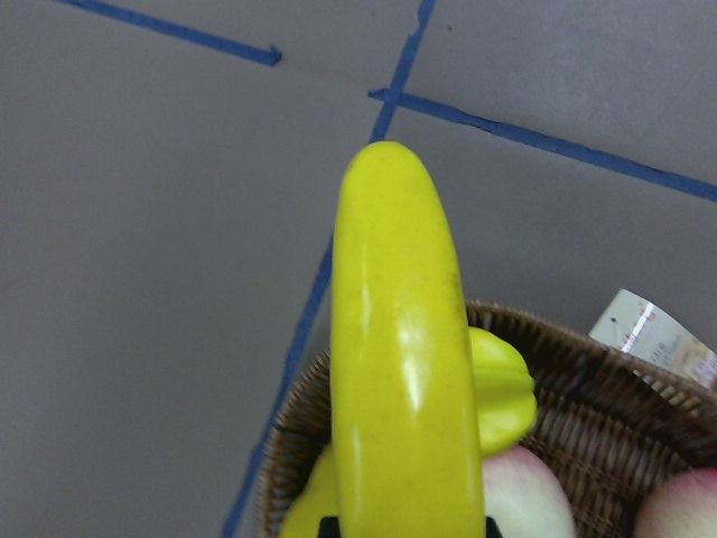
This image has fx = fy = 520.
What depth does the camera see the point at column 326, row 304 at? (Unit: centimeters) Around 35cm
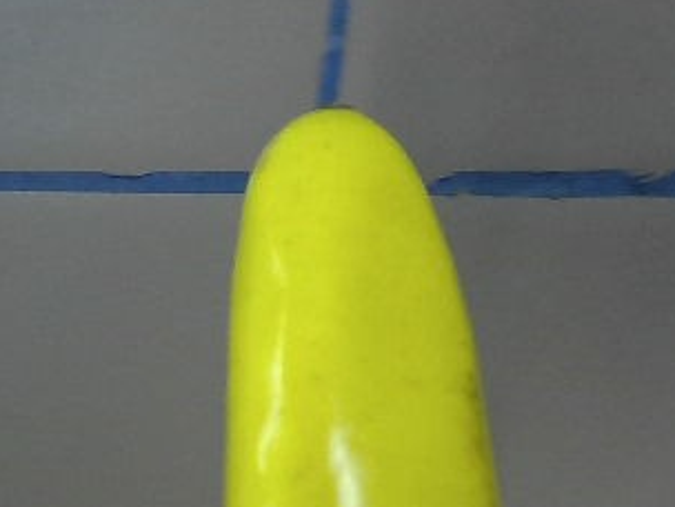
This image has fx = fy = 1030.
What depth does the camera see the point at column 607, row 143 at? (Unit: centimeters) Around 38cm
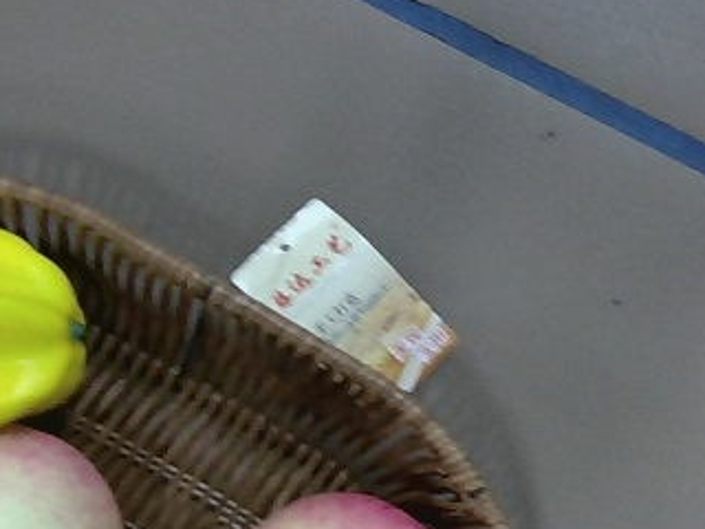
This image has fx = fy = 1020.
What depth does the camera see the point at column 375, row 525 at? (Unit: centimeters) Around 29cm
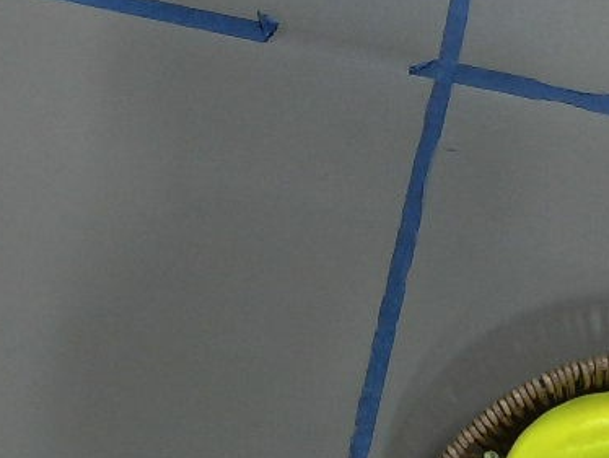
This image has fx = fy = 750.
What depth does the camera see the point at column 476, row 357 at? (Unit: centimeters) Around 37cm
